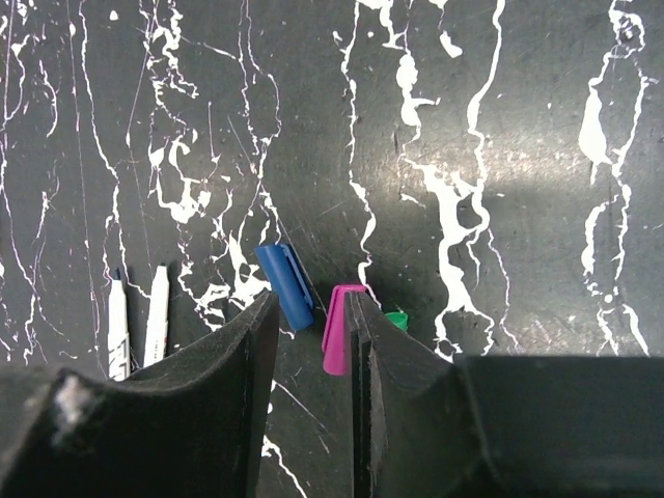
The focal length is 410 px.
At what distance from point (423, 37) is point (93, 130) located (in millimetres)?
172

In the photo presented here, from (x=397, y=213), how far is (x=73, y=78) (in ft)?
0.61

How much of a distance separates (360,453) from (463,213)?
0.11 metres

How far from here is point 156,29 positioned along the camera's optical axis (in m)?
0.20

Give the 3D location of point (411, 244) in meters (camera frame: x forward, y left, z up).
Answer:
(0.176, -0.034, 0.004)

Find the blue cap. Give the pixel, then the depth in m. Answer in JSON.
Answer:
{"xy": [285, 285], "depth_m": 0.183}

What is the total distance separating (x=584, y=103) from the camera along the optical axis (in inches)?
6.00

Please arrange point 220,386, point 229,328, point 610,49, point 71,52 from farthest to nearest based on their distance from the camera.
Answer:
point 71,52, point 610,49, point 229,328, point 220,386

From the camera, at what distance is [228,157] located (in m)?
0.19

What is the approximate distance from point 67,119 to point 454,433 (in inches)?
9.92

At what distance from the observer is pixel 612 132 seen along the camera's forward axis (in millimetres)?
151

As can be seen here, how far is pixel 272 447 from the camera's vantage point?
206 mm

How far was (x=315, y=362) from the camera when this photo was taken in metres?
0.19

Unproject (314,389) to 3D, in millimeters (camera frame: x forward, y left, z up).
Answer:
(195, 9, -66)

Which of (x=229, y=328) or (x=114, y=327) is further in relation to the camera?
(x=114, y=327)

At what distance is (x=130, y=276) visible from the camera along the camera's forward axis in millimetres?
217

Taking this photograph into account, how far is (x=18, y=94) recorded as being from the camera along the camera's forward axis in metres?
0.22

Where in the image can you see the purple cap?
[339,330]

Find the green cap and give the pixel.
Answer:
(394, 321)

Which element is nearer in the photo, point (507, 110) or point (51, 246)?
point (507, 110)
